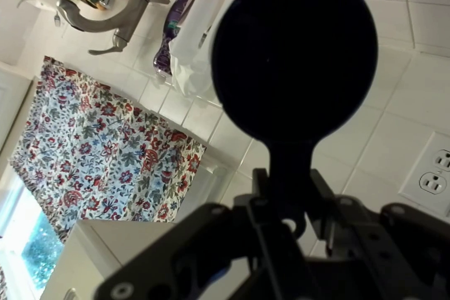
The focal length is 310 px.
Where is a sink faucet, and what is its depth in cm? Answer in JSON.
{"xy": [123, 21], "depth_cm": 89.2}
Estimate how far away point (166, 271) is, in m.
0.088
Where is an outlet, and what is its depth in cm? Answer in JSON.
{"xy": [449, 158], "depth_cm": 47.1}
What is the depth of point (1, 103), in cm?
139.2
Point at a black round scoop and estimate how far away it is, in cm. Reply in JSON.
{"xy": [295, 52], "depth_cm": 14.1}
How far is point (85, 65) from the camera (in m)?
1.151
